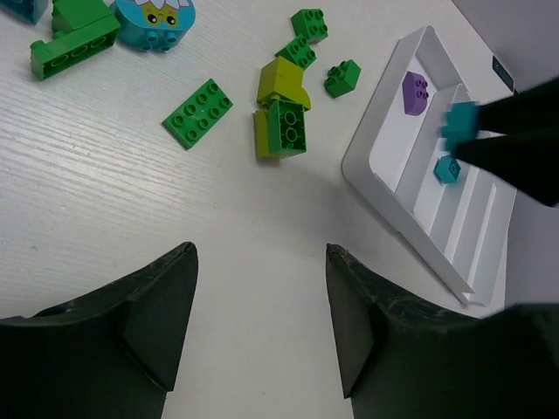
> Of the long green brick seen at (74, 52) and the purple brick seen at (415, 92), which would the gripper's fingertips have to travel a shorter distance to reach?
The long green brick.
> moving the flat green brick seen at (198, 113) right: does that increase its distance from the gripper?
No.
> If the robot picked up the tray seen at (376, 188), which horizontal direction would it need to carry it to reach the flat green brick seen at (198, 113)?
Left.
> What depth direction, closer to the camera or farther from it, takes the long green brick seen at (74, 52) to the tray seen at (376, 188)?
Farther.
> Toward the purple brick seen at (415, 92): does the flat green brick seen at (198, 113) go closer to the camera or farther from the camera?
Farther.
